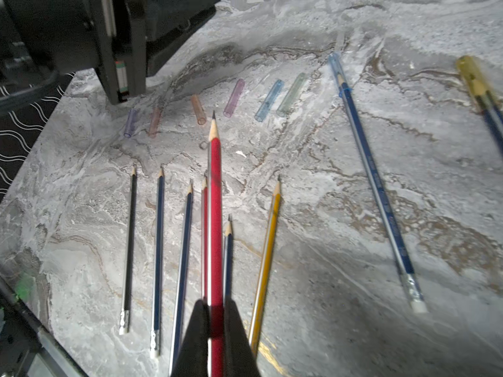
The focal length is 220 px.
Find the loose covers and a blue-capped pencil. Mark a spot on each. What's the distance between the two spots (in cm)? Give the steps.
Loose covers: pixel (234, 97), depth ~ 26.2 cm
Blue-capped pencil: pixel (373, 175), depth ~ 16.3 cm
Gap across the image ~ 13.6 cm
Depth gap = 26.2 - 16.3 = 9.9 cm
Distance = sqrt(gap across the image**2 + depth gap**2) = sqrt(13.6**2 + 9.9**2) = 16.8 cm
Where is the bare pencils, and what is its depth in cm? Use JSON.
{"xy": [158, 235], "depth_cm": 23.6}
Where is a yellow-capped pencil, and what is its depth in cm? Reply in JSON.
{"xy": [471, 75], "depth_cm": 16.0}
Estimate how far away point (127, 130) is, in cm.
34.7
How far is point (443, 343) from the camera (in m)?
0.12
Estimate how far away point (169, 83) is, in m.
0.35
